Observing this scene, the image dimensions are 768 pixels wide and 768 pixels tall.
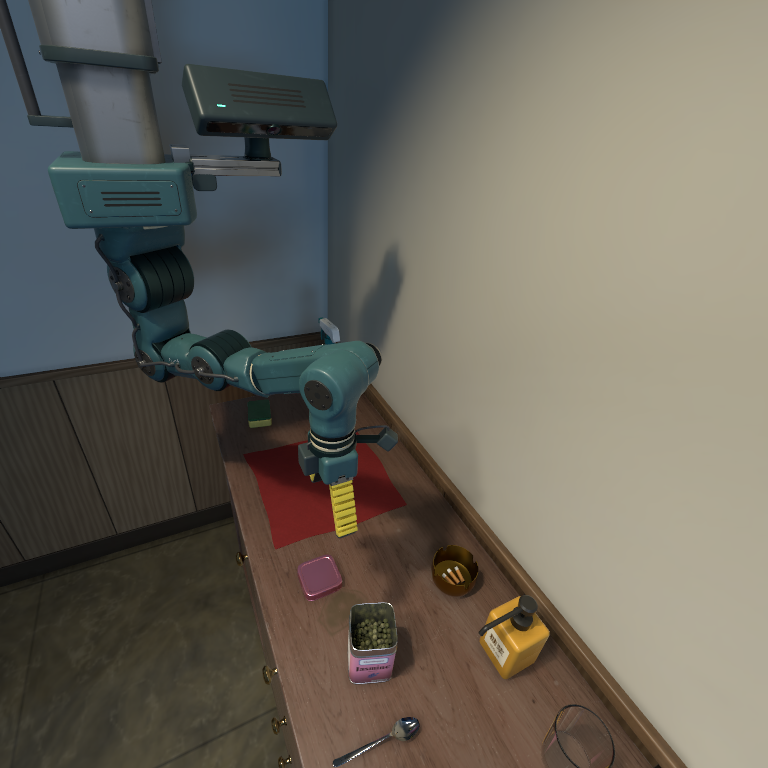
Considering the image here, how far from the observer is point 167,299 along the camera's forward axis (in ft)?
2.413

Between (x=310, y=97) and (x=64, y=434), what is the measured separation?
1.400m

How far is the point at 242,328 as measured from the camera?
1555 millimetres

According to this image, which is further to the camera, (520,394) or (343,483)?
(520,394)

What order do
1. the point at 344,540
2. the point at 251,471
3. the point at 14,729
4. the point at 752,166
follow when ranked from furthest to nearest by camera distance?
1. the point at 14,729
2. the point at 251,471
3. the point at 344,540
4. the point at 752,166

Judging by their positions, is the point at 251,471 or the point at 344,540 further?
the point at 251,471

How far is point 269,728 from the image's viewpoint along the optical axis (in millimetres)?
1336

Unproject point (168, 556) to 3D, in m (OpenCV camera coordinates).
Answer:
(-0.916, 0.733, 1.803)

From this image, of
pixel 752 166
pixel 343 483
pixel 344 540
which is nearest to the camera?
pixel 752 166

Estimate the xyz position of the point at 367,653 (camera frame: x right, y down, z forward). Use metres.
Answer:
(-0.025, 0.416, 0.655)

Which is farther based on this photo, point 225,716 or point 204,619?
point 204,619

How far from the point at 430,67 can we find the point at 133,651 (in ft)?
6.409

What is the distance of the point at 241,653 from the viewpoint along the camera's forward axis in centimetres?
151.0

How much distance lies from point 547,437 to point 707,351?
11.70 inches

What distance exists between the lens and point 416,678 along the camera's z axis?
2.374 ft

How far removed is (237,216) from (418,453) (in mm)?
938

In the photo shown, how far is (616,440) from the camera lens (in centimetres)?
62.0

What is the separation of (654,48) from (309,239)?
1171 mm

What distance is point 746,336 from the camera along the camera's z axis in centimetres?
45.4

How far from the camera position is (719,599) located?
0.531 meters

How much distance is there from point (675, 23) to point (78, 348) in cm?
158.6

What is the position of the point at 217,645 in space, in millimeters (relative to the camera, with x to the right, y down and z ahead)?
(-599, 941, 1526)

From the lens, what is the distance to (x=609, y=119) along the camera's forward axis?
54.2cm
